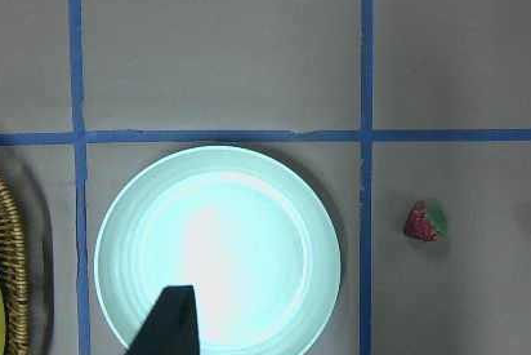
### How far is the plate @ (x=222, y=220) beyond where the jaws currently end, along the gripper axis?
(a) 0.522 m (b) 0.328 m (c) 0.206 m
(b) 0.328 m

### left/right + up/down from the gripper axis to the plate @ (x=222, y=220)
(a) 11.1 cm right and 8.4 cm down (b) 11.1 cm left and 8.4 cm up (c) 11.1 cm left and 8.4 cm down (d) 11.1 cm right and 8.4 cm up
(c) 11.1 cm left and 8.4 cm down

